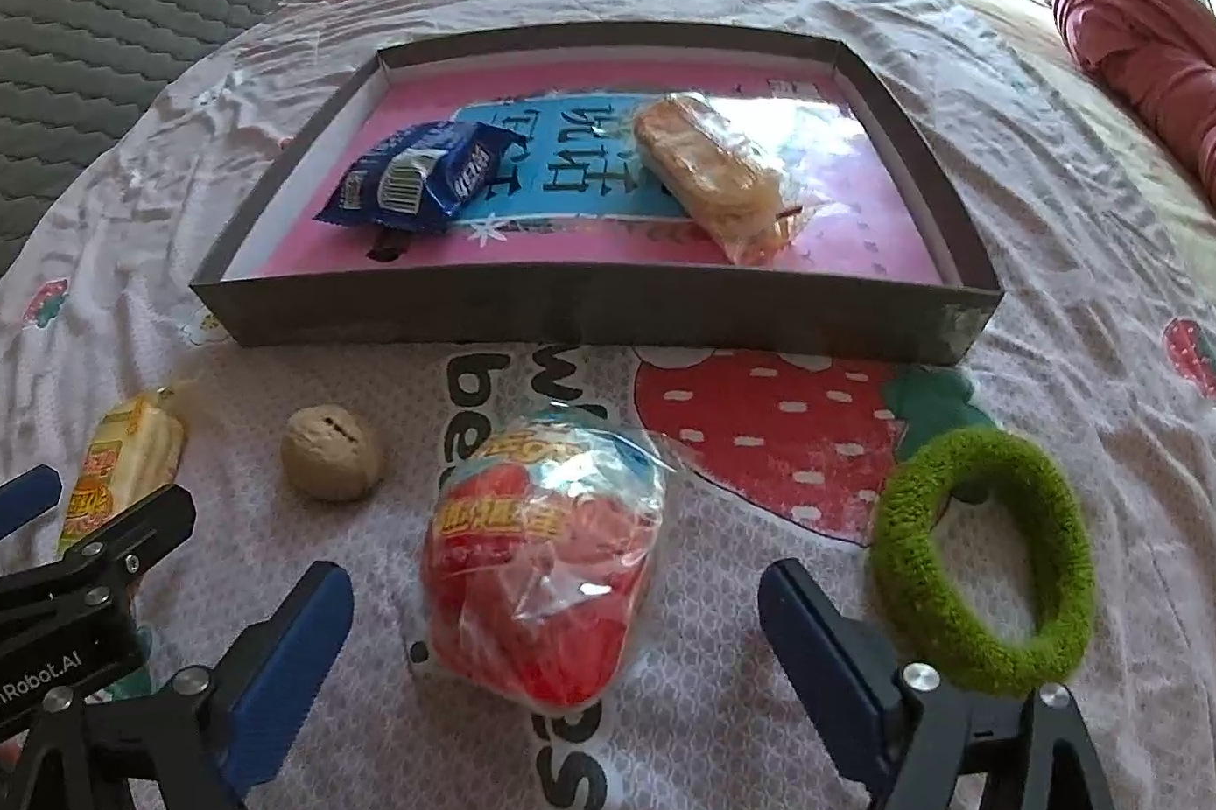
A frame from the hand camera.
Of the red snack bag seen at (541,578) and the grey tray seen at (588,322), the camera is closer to the red snack bag.
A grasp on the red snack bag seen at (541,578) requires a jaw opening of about forty-three millimetres.
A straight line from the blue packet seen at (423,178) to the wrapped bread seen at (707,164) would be one hundred eleven millimetres long.
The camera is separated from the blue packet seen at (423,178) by one hundred ninety-seven millimetres.
